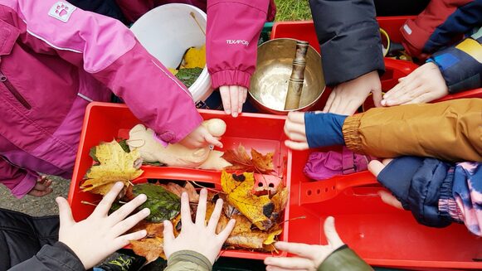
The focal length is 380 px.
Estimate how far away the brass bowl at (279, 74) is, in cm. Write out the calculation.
Opposite edges: (249, 84), (325, 84)
Actual size ≈ 23.3 cm
Size in pixels = 325 − 249 = 76 px
Depth = focal length × actual size / size in pixels = 380 × 23.3 / 76 = 116.5 cm
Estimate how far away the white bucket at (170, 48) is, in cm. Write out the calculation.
Opposite edges: (140, 16), (211, 93)
Actual size ≈ 32.1 cm
Size in pixels = √((211 − 140)² + (93 − 16)²) = 105 px
Depth = focal length × actual size / size in pixels = 380 × 32.1 / 105 = 116.2 cm
